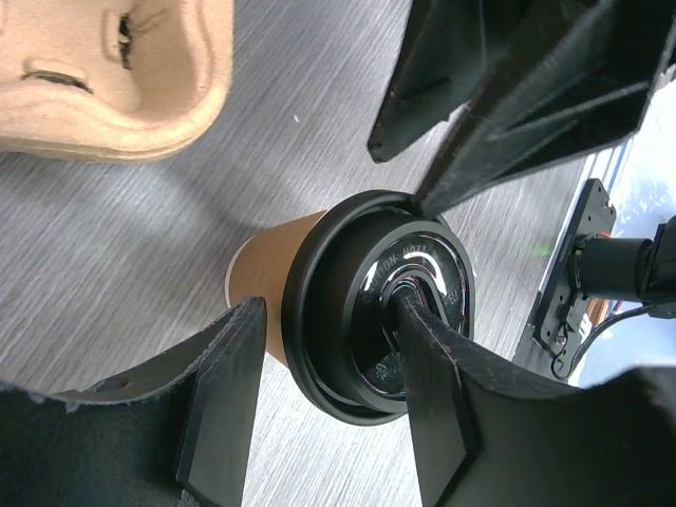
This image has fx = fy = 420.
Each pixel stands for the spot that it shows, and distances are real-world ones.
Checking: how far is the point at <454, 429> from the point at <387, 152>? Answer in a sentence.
The 3D distance between the point at <454, 429> and the point at <387, 152> comes to 4.9 inches.
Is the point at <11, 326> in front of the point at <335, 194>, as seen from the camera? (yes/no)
Yes.
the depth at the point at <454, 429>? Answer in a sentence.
The camera sees the point at <454, 429> at a depth of 3.1 inches.
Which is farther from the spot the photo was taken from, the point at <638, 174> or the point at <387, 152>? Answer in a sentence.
Depth comparison of the point at <638, 174> and the point at <387, 152>: the farther is the point at <638, 174>.
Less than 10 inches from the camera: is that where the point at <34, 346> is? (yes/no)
Yes.
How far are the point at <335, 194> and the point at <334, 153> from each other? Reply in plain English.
Straight-line distance, the point at <335, 194> to the point at <334, 153>: 1.0 inches.
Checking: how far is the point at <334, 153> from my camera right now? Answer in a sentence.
The camera is separated from the point at <334, 153> by 10.1 inches.
